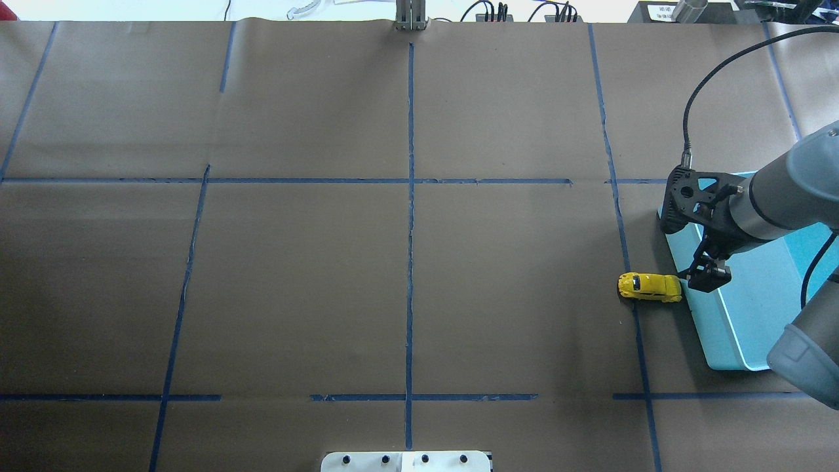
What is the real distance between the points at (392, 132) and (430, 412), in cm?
53.8
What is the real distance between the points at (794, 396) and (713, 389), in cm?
13.4
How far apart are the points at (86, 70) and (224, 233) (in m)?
0.510
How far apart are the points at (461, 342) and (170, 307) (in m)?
0.512
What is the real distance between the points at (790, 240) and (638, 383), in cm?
41.1
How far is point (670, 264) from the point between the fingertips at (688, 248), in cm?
15.3
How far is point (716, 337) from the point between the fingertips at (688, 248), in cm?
17.7
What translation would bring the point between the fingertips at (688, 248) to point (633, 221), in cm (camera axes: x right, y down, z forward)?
-0.3, -4.7, 17.4
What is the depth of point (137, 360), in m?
0.772
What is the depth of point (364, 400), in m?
0.755
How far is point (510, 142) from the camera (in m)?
0.931
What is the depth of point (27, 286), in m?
0.814
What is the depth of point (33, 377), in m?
0.758
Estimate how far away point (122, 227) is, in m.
0.855
